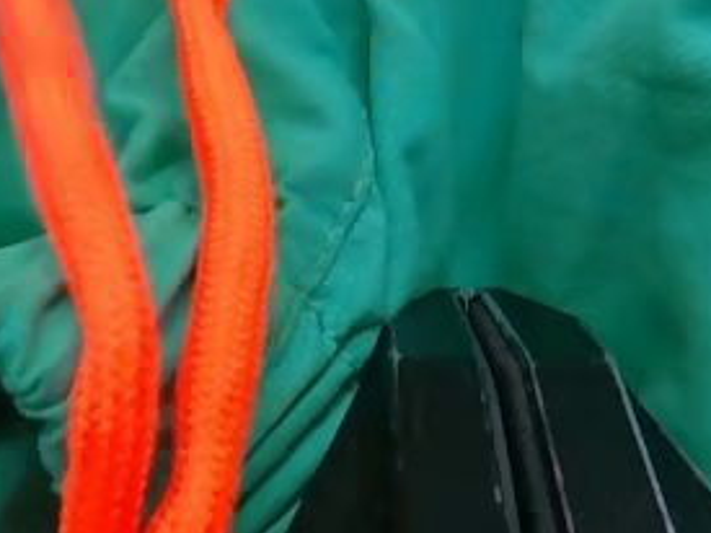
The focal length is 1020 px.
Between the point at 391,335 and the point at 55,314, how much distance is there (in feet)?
0.08

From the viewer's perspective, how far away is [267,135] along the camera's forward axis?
0.09 meters

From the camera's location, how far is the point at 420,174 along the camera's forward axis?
95mm

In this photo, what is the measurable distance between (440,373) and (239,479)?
0.02 m

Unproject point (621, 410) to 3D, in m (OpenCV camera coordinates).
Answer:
(0.019, 0.010, 0.072)

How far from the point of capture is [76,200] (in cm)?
7.8

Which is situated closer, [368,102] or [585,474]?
[585,474]

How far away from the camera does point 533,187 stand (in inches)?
3.64

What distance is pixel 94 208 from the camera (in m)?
0.08

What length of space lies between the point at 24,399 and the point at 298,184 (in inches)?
1.21

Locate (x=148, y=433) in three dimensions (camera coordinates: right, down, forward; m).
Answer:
(-0.015, 0.012, 0.072)

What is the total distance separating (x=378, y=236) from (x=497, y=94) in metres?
0.02

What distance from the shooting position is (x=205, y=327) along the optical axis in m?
0.07

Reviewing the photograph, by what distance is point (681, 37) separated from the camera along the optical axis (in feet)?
0.27

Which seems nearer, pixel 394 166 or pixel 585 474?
pixel 585 474

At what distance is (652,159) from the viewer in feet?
0.28

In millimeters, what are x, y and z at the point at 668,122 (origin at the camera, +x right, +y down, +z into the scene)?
(26, -12, 85)

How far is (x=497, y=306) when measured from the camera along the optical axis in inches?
3.20

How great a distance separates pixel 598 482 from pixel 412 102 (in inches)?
1.68

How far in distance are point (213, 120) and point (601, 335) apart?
3.9cm
